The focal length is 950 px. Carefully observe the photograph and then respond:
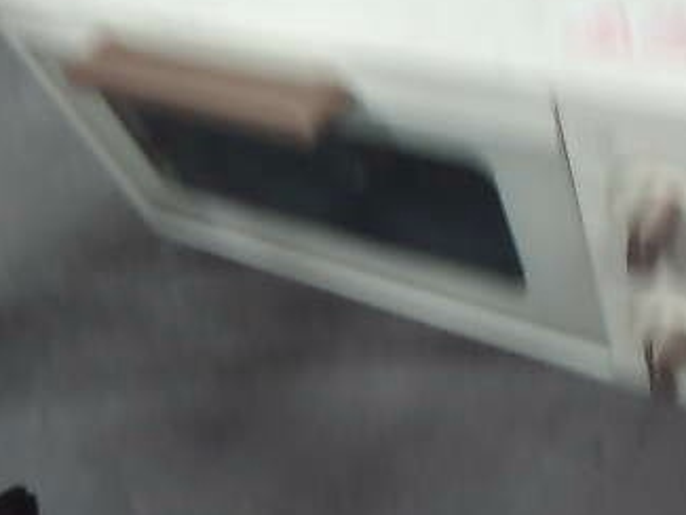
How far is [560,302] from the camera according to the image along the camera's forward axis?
1.289ft

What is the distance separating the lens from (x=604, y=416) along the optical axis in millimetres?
429

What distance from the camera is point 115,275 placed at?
23.33 inches

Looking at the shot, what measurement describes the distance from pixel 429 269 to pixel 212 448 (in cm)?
15.0

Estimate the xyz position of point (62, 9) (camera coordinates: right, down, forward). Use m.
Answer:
(-0.120, -0.106, 0.418)

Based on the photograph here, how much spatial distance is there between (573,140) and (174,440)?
0.946ft

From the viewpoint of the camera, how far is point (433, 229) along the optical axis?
0.408 meters

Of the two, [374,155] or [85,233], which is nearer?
[374,155]

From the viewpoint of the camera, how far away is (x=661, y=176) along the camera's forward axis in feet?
0.946

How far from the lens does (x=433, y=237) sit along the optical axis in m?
0.415

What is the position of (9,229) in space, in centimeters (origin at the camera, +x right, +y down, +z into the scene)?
(-22.5, -1.9, 65.6)

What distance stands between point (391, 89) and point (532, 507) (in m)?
0.198

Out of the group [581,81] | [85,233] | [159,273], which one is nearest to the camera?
[581,81]

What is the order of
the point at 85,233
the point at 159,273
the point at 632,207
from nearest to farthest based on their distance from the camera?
1. the point at 632,207
2. the point at 159,273
3. the point at 85,233

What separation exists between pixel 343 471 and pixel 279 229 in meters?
0.132

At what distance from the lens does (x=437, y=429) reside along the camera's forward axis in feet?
1.484

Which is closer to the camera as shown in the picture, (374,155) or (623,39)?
(623,39)

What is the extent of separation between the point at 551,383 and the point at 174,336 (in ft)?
0.716

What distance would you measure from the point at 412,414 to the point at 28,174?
0.369 meters

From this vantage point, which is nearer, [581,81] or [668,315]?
[581,81]

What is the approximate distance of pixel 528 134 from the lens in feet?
1.019

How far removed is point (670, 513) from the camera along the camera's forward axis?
392 mm

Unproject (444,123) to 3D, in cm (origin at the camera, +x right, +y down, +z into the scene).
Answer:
(3.6, -4.7, 33.3)
